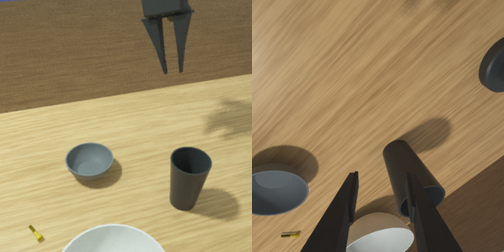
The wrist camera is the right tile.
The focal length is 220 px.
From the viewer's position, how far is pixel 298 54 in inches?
10.02

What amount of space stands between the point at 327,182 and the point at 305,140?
0.360ft

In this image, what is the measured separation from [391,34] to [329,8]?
8.0cm

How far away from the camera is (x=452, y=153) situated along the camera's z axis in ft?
1.49

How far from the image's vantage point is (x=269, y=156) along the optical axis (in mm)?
328

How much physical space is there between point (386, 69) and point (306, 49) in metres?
0.11

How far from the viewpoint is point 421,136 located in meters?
0.40

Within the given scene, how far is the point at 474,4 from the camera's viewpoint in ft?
0.92

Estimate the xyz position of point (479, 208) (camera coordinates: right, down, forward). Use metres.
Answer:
(1.154, 0.933, 2.428)

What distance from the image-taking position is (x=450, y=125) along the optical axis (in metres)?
0.40

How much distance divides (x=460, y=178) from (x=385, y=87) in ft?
1.10

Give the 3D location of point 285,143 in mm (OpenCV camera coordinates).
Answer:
(-138, 26, 322)

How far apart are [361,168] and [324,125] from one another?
12.2cm

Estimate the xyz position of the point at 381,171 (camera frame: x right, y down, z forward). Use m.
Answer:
(0.007, 0.089, 0.423)

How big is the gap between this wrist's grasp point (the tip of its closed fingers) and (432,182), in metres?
0.19

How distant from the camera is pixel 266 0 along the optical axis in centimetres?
21.7

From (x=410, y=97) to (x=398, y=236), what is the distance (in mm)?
373

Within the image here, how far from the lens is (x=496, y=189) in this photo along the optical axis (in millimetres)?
2267

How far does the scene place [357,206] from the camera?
1.543 feet
